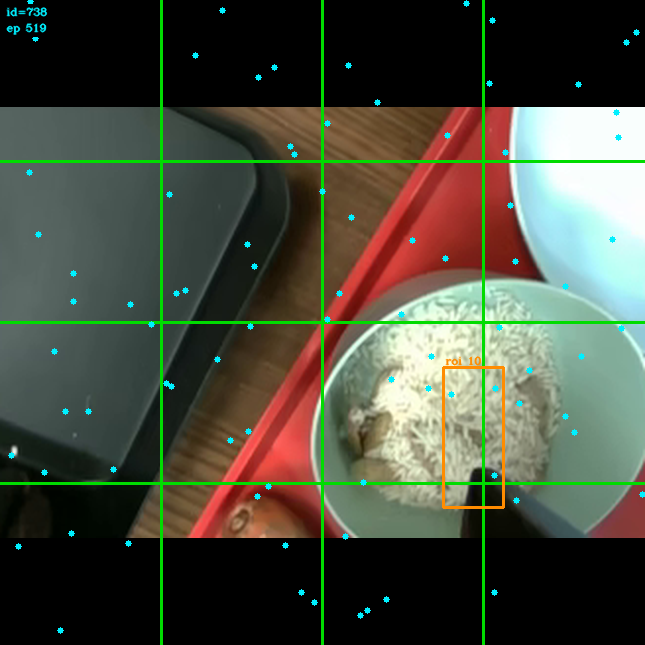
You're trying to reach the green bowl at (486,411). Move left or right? right
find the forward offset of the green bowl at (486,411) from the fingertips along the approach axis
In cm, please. about 13.0 cm
